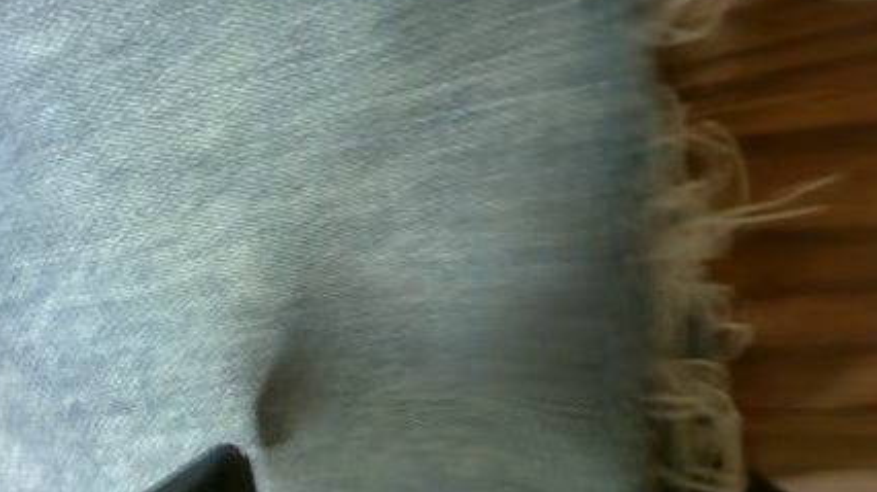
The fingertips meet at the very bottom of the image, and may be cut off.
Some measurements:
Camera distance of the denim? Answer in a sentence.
The denim sits about 8.3cm away.
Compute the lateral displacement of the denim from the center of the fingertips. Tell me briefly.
Probably 2.9cm to the left.
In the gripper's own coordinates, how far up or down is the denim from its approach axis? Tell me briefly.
Target offset 5.1cm up.
